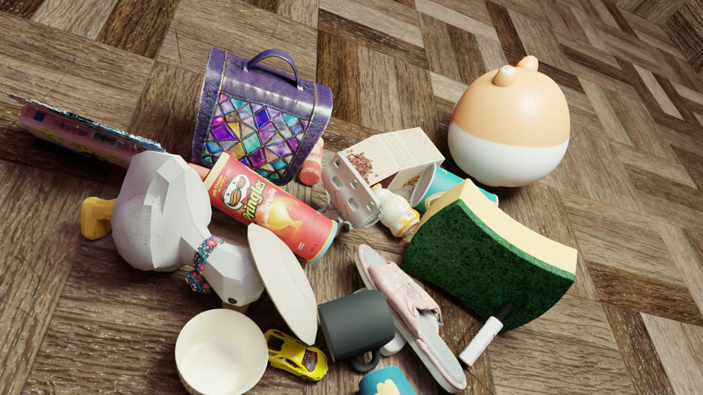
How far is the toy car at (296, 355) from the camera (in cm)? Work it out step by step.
Edge pixels: (266, 340), (328, 368)
Actual size parallel to the image plane ≈ 9.6 cm
Size in pixels = √((328 − 266)² + (368 − 340)²) = 68 px
Focal length ≈ 500 px
Depth = focal length × actual size ÷ size in pixels = 500 × 9.6 ÷ 68 = 70.6 cm
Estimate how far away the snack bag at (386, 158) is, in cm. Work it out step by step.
Edge pixels: (361, 175), (431, 140)
Actual size parallel to the image plane ≈ 16.2 cm
Size in pixels = √((431 − 361)² + (175 − 140)²) = 78 px
Depth = focal length × actual size ÷ size in pixels = 500 × 16.2 ÷ 78 = 103.8 cm
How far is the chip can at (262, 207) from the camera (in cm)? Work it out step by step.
Edge pixels: (209, 171), (328, 248)
Actual size parallel to the image plane ≈ 22.4 cm
Size in pixels = √((328 − 209)² + (248 − 171)²) = 142 px
Depth = focal length × actual size ÷ size in pixels = 500 × 22.4 ÷ 142 = 78.9 cm
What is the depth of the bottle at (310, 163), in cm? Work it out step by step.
Edge pixels: (318, 139), (315, 184)
Actual size parallel to the image plane ≈ 8.7 cm
Size in pixels = √((318 − 315)² + (184 − 139)²) = 45 px
Depth = focal length × actual size ÷ size in pixels = 500 × 8.7 ÷ 45 = 96.7 cm
